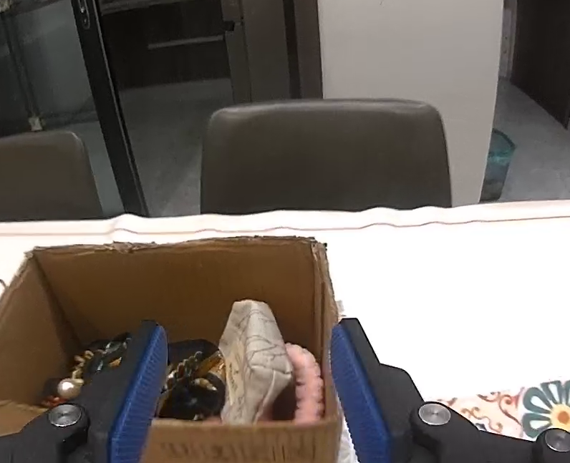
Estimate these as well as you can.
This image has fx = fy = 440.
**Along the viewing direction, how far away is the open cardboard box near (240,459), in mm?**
220 mm

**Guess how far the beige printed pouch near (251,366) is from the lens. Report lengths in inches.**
10.0 in

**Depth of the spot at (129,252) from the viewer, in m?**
0.316 m

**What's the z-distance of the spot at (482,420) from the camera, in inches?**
13.2 in

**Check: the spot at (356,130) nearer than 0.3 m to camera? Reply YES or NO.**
NO

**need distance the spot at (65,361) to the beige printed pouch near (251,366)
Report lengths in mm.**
201 mm

